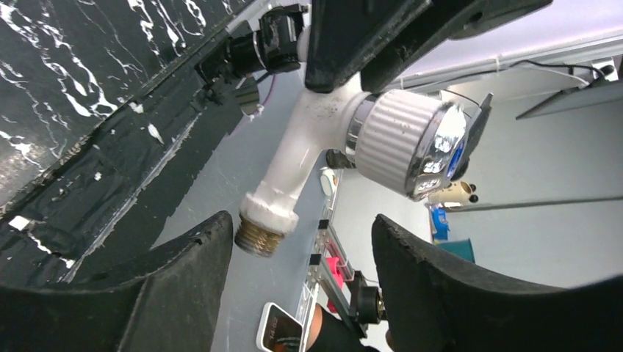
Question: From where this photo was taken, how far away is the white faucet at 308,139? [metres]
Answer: ~0.132 m

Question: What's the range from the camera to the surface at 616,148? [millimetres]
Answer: ~2671 mm

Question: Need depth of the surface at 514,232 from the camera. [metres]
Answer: ~2.650 m

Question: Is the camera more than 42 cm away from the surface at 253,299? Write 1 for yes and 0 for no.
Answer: 1

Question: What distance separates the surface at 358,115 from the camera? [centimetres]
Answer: ~11.9 cm

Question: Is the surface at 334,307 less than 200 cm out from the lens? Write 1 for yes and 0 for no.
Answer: 1

